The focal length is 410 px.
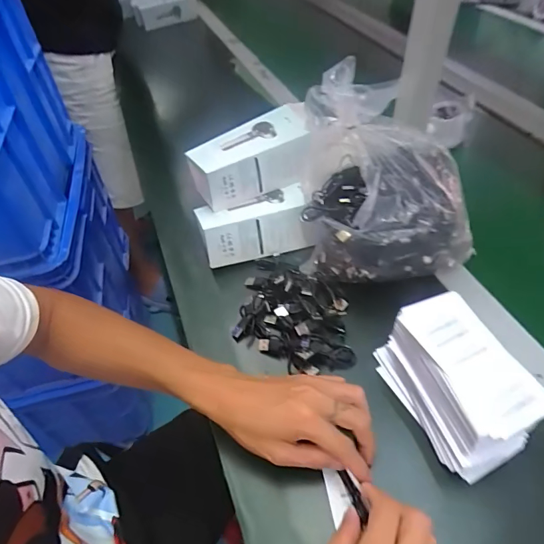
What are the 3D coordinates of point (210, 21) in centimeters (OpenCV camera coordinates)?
(-19.1, -77.7, 127.7)

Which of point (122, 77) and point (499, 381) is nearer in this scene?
point (499, 381)

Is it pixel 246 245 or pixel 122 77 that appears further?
pixel 122 77

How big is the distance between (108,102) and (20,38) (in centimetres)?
33.9

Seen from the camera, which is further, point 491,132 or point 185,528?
point 491,132

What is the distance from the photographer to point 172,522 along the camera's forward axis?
50.8 centimetres

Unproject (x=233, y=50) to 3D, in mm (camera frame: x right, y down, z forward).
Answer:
(-108, -613, 1141)

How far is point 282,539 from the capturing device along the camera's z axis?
34.6cm

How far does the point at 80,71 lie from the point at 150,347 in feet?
2.90

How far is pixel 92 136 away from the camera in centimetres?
106.5

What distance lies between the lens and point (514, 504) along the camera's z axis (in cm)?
35.6

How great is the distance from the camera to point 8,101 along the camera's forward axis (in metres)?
0.62

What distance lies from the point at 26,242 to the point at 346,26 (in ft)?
3.69

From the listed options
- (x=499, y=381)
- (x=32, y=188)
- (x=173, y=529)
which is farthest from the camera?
(x=32, y=188)

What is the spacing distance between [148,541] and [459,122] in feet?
2.44

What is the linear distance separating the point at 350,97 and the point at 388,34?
2.852 feet

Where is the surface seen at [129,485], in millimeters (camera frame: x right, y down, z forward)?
(-182, 273, 526)

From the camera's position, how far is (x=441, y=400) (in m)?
0.34

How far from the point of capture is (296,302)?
46.4 cm

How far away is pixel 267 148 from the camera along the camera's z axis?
0.54m

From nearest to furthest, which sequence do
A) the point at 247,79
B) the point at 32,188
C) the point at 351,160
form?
1. the point at 351,160
2. the point at 32,188
3. the point at 247,79

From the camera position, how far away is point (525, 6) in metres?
1.23

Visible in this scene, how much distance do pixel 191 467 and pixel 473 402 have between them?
398 mm
